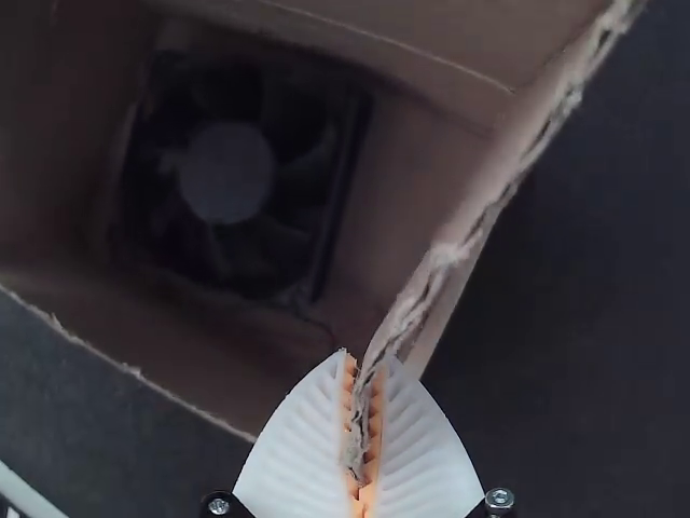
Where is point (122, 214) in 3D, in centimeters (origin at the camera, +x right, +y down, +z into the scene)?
(-10.6, -2.7, 25.5)

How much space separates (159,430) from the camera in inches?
11.21

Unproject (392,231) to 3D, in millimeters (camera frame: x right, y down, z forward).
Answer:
(17, -17, 248)

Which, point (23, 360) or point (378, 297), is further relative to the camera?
point (23, 360)

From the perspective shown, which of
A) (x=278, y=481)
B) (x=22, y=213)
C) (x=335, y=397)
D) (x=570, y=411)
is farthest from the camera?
(x=570, y=411)

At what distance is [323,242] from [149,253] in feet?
0.27

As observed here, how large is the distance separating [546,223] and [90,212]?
8.28 inches

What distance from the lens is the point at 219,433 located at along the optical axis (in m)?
0.28

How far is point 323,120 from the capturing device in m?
0.23

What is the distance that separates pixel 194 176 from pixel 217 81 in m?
0.04

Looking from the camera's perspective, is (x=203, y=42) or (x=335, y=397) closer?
(x=335, y=397)

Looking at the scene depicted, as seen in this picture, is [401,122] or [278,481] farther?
[401,122]

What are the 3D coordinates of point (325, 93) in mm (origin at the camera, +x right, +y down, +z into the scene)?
(-11, -70, 224)

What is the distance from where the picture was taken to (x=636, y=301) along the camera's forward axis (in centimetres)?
23.6

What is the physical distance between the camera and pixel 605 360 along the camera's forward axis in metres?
0.24

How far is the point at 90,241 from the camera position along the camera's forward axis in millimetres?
265

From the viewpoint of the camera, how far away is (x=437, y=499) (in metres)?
0.11

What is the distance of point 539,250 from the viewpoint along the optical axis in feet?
0.79

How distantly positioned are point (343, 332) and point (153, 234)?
0.10 m

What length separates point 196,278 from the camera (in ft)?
0.82

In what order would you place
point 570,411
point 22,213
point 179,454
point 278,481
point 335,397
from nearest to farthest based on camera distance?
1. point 278,481
2. point 335,397
3. point 22,213
4. point 570,411
5. point 179,454

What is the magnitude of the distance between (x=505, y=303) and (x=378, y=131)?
0.09 metres
